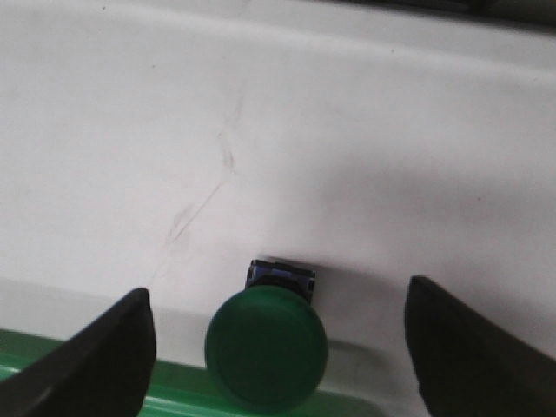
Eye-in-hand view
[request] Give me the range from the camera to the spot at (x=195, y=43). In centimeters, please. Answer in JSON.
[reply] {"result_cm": 21.8}
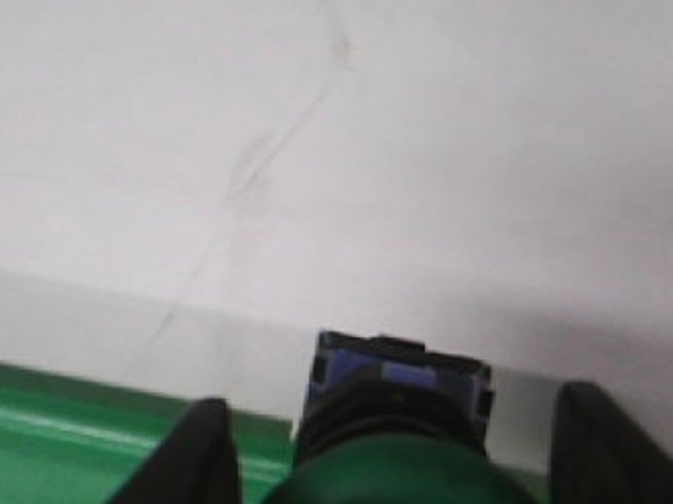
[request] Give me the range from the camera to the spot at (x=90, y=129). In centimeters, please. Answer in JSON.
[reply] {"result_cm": 27.2}
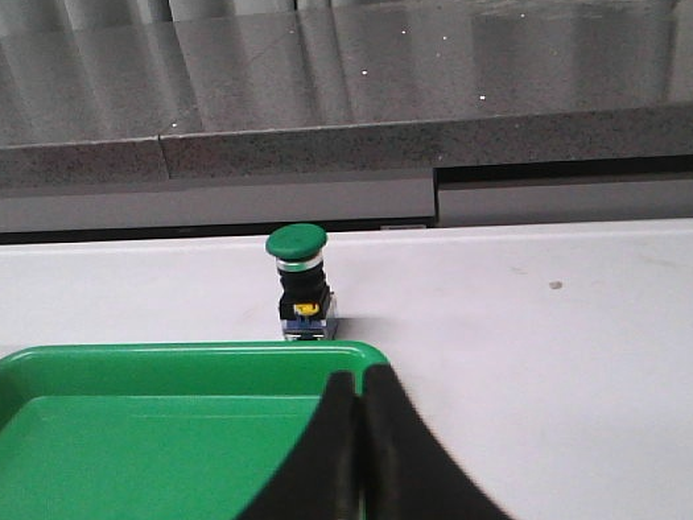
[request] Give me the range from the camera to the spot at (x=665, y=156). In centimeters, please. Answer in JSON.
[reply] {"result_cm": 50.5}
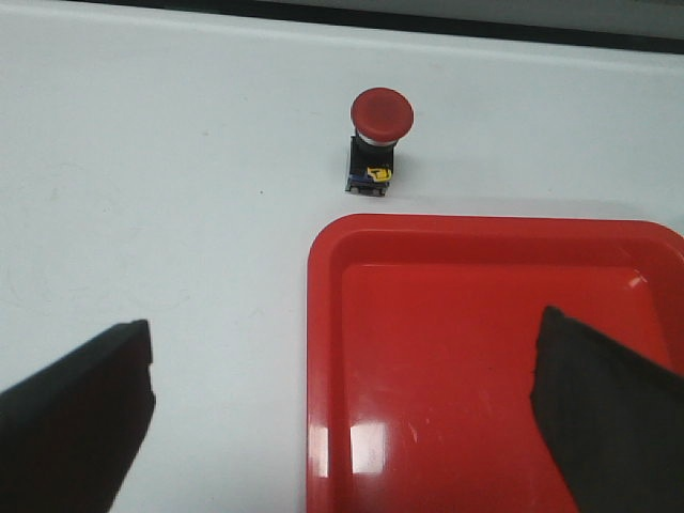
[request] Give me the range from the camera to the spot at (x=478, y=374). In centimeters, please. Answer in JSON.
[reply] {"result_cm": 33.4}
